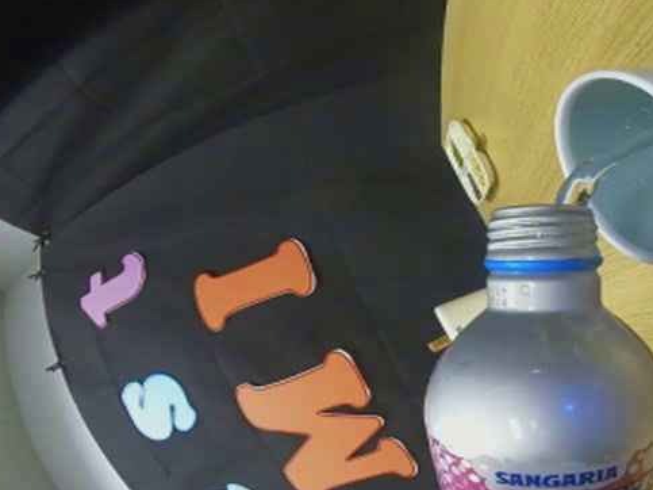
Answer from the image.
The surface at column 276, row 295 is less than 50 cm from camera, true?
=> No.
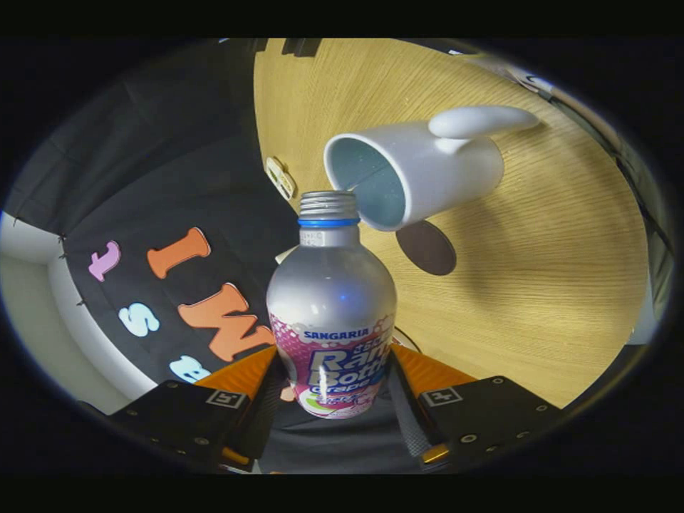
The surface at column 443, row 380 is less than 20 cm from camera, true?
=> Yes.
